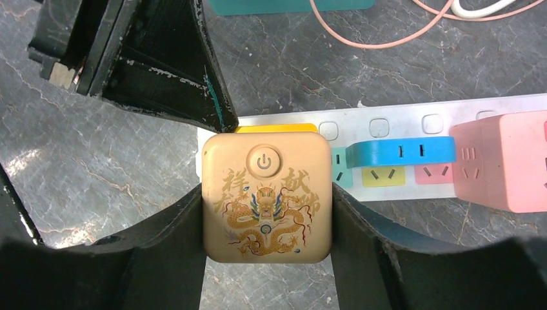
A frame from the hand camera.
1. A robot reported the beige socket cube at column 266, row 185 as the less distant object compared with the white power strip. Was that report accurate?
yes
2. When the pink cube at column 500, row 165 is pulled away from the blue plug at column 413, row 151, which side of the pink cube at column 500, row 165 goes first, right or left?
right
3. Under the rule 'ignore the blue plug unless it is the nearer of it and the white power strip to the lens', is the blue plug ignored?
no
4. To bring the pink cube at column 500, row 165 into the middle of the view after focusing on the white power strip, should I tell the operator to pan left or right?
right
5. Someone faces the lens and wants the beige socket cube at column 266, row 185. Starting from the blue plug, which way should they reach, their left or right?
right
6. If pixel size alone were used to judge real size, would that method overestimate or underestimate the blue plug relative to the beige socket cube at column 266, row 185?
underestimate
